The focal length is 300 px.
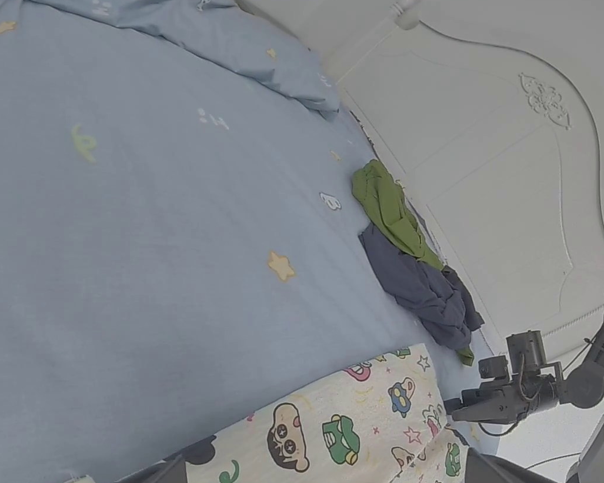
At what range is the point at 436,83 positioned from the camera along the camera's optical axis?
0.992m

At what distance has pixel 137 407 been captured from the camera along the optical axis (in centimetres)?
15.2

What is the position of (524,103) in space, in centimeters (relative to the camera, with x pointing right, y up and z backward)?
(66.3, 46.3, -79.2)

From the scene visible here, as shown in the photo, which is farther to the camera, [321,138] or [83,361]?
[321,138]

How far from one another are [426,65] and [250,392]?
3.990ft

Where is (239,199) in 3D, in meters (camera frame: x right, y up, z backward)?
(-0.072, 0.050, -0.355)

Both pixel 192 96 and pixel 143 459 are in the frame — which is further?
pixel 192 96

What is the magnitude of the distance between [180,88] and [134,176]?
223 mm

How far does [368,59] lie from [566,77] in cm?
73.7

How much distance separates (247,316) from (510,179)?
90.4cm

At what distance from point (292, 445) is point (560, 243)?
909 mm

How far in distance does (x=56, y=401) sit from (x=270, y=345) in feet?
0.551

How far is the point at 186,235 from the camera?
0.268 metres

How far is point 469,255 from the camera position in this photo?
2.864 feet

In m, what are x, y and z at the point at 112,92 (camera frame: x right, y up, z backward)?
(-0.214, 0.178, -0.315)

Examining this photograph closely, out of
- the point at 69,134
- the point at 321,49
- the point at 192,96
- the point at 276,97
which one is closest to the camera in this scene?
the point at 69,134

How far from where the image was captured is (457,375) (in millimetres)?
495

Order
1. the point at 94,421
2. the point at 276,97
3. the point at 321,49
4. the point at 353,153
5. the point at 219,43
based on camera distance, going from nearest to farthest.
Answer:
the point at 94,421 < the point at 219,43 < the point at 276,97 < the point at 353,153 < the point at 321,49

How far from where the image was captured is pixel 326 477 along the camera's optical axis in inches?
7.31

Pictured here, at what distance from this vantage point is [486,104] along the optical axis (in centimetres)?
87.2

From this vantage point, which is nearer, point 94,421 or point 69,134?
point 94,421

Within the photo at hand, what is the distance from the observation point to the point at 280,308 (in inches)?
11.45

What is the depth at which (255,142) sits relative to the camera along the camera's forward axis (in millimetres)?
473
